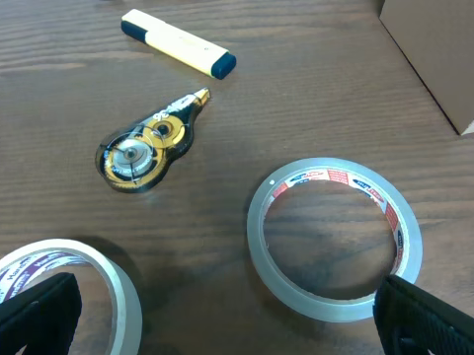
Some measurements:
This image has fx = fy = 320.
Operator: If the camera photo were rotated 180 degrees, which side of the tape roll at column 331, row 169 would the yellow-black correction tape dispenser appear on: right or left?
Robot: Right
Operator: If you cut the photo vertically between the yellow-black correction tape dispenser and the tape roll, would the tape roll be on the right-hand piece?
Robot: Yes
